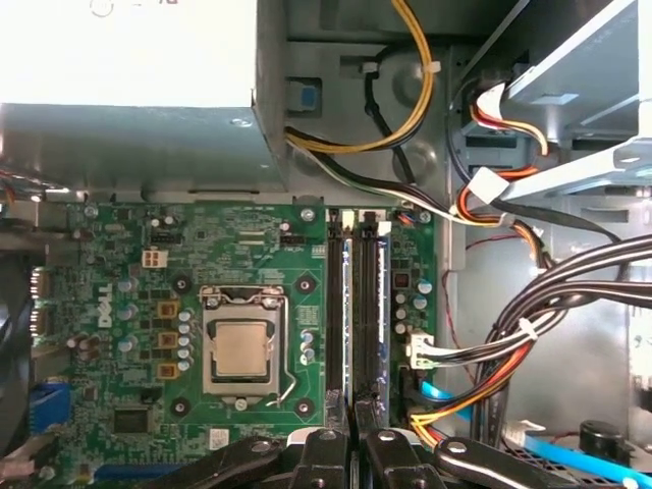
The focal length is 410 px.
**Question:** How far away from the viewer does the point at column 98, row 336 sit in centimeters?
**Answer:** approx. 24.5 centimetres

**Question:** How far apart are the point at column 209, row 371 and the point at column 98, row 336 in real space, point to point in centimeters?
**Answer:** approx. 7.2 centimetres

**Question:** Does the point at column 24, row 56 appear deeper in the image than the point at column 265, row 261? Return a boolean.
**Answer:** false

